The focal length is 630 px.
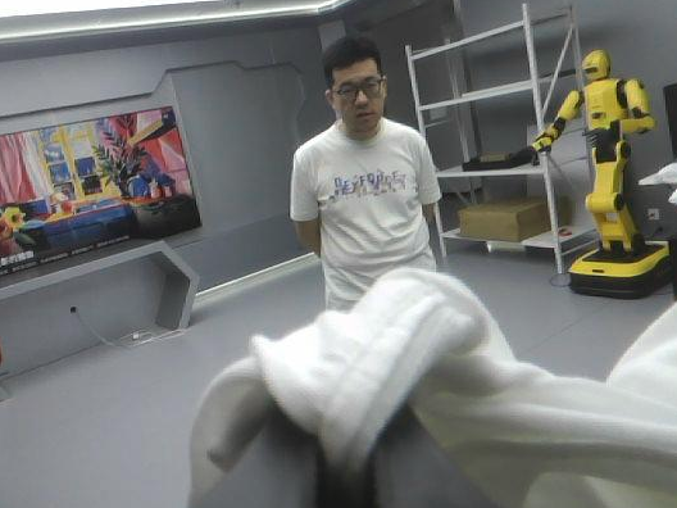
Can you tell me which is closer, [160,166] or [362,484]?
[362,484]

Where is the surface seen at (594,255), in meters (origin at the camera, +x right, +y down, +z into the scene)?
(1.556, 0.011, 3.873)

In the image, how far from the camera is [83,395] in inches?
150.33

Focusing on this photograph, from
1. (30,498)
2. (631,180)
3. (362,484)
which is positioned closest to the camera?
(362,484)

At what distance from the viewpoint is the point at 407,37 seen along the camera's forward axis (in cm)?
513.7

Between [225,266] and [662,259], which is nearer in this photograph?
[662,259]

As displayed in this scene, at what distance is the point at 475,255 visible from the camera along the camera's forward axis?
4.896m

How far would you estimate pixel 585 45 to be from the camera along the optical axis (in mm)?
4011

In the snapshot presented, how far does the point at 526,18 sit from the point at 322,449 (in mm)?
4219

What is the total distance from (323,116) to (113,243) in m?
1.995

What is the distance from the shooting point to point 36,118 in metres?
4.145

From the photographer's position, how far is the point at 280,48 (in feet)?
16.543

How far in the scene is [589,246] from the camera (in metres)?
4.251

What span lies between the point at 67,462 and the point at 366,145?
2243 millimetres

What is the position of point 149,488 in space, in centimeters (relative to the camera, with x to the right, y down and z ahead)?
(-78.6, 97.4, 267.8)

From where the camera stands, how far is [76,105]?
4.262m

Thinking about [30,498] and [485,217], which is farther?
[485,217]

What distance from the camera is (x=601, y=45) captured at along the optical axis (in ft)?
12.892

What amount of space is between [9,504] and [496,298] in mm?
2784

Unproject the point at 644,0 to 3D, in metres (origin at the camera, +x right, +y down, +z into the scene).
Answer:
(1.766, -1.466, 3.669)

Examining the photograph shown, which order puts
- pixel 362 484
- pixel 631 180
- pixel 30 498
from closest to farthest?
pixel 362 484 < pixel 30 498 < pixel 631 180

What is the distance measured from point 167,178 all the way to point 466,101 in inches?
87.55

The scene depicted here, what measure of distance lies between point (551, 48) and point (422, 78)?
1128mm
